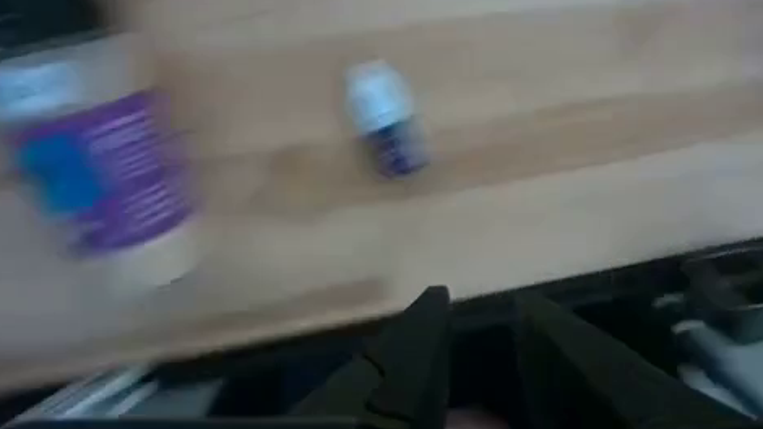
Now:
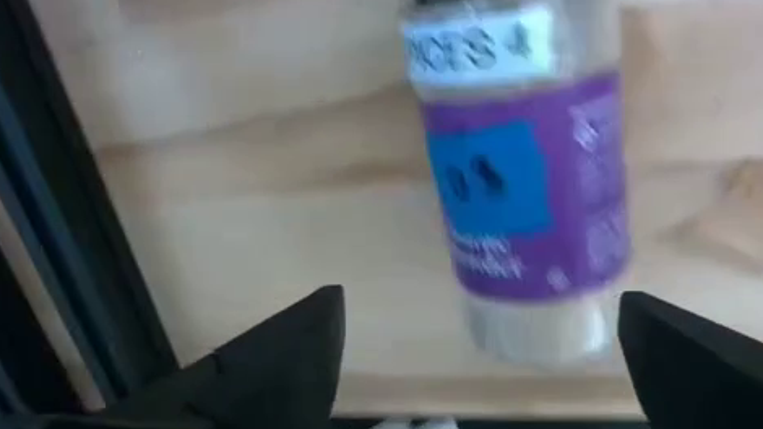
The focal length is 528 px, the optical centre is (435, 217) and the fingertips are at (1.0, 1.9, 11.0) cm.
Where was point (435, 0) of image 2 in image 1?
out of view
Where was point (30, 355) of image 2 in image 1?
out of view
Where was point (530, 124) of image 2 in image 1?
[65, 135]
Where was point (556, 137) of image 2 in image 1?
[83, 142]
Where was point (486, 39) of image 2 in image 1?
[27, 84]
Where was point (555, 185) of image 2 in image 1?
[96, 172]
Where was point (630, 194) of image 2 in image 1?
[202, 175]
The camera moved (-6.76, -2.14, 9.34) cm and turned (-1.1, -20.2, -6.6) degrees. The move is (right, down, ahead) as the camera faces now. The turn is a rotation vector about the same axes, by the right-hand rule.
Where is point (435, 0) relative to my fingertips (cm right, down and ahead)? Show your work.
Same point in image 1: out of view, so can't triangulate
Depth by eye ≈ 10.2 cm
Right of the camera = (x − centre x) × depth / focal length = (435 − 435) × 10.2 / 528 = 0.0 cm
Down from the camera = (y − centre y) × depth / focal length = (0 − 217) × 10.2 / 528 = -4.2 cm
Offset = (right, down, depth) − fingertips = (0.0, -4.2, 10.2) − (1.0, 1.9, 11.0) = (-1.0, -6.1, -0.8) cm
Is that point where the fingertips would close? no
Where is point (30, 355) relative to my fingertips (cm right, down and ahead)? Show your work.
Same point in image 1: out of view, so can't triangulate
Depth by eye ≈ 20.1 cm
Right of the camera ≈ -15.7 cm
Down from the camera ≈ 5.3 cm
Offset = (right, down, depth) − fingertips = (-15.7, 5.3, 20.1) − (1.0, 1.9, 11.0) = (-16.7, 3.4, 9.1) cm
Is that point where the fingertips would close? no
